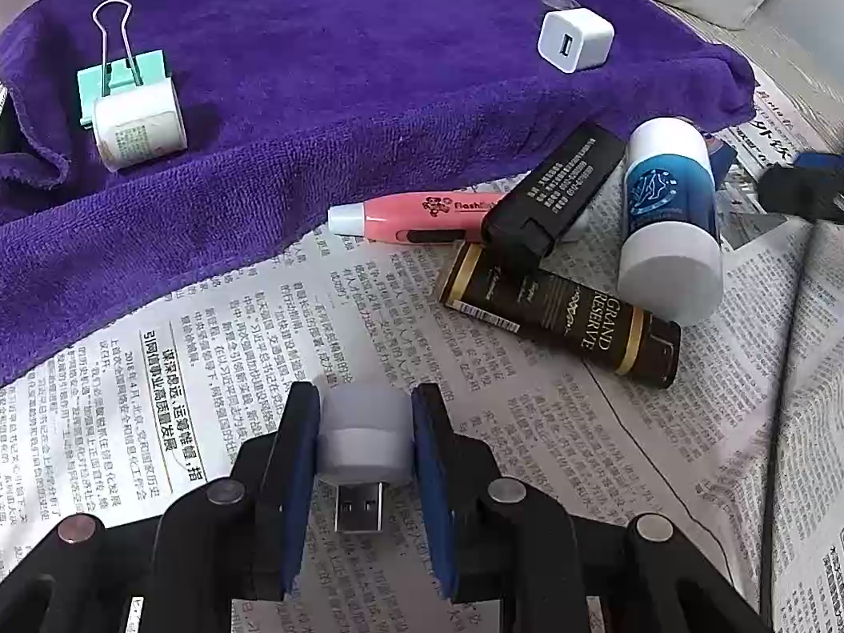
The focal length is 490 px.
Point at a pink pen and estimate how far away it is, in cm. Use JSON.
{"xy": [418, 215], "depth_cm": 15.2}
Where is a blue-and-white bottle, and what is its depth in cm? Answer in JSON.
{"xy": [670, 218], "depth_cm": 12.8}
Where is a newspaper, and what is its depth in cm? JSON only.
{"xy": [50, 438], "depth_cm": 11.7}
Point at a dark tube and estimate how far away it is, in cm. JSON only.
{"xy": [562, 314], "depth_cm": 13.5}
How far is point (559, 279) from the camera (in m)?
0.141
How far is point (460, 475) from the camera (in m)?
0.080
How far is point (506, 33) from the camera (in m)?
0.237
